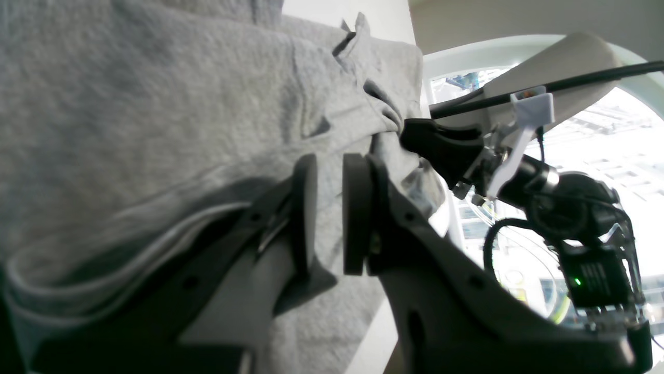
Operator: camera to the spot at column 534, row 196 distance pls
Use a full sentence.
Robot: The spot at column 534, row 196 lies at roughly 296 millimeters from the camera.
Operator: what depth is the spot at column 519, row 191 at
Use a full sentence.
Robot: The photo places the spot at column 519, row 191 at a depth of 300 millimeters.
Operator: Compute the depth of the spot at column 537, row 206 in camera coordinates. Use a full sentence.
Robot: The estimated depth of the spot at column 537, row 206 from the camera is 296 millimeters.
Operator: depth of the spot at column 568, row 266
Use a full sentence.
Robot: The distance from the camera to the spot at column 568, row 266 is 289 millimeters.
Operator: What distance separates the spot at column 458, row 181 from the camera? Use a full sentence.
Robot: Measured from the camera, the spot at column 458, row 181 is 320 millimeters away.
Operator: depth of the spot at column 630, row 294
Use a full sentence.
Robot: In camera coordinates, the spot at column 630, row 294 has a depth of 267 millimeters.
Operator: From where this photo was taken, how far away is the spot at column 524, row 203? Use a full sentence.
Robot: The distance from the camera to the spot at column 524, row 203 comes out to 304 millimeters.
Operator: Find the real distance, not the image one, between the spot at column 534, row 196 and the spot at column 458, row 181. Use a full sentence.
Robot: The spot at column 534, row 196 and the spot at column 458, row 181 sit about 77 millimeters from each other.
